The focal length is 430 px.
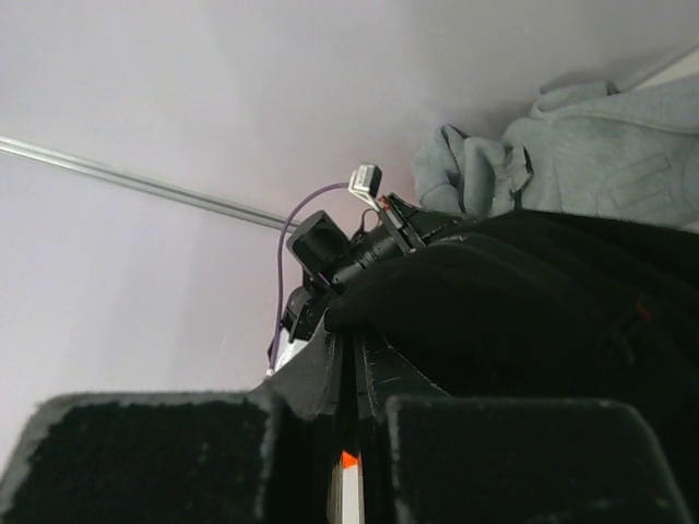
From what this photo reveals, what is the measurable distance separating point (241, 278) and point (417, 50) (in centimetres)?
69.3

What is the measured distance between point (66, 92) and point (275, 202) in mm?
460

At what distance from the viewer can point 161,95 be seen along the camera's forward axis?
70.5cm

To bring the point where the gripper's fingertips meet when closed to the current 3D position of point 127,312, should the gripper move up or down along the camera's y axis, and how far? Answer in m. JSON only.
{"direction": "down", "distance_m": 0.119}

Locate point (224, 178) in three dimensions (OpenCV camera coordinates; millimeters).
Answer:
(-281, -158, 953)

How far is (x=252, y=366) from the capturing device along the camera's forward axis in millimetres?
1022

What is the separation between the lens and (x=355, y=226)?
3.706ft

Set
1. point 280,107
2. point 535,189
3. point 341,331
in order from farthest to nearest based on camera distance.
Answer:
point 280,107 → point 535,189 → point 341,331

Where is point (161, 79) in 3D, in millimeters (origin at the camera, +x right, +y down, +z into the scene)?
(-294, -261, 666)

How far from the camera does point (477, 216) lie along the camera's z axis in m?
0.636

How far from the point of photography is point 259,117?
0.732 metres

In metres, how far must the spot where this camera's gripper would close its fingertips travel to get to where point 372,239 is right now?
0.413

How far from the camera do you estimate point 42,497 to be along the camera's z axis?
0.098 ft

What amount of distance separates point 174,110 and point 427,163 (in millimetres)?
443

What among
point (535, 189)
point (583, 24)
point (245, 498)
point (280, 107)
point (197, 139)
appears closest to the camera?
point (245, 498)

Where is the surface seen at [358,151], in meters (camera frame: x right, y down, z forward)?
(0.012, -0.183, 0.801)

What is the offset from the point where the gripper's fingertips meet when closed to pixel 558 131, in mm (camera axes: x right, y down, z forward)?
(269, -170, 409)

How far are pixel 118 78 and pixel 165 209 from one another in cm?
38.6

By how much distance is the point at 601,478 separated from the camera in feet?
0.099

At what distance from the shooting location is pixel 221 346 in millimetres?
997

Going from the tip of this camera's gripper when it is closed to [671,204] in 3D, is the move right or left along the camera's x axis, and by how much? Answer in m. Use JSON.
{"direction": "right", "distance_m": 0.357}

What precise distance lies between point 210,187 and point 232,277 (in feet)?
0.725

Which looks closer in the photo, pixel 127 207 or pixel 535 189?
pixel 535 189

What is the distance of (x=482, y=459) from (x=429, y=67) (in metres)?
0.628

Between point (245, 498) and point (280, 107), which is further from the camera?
point (280, 107)

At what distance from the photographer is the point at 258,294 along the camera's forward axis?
1073 millimetres

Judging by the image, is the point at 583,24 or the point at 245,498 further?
the point at 583,24
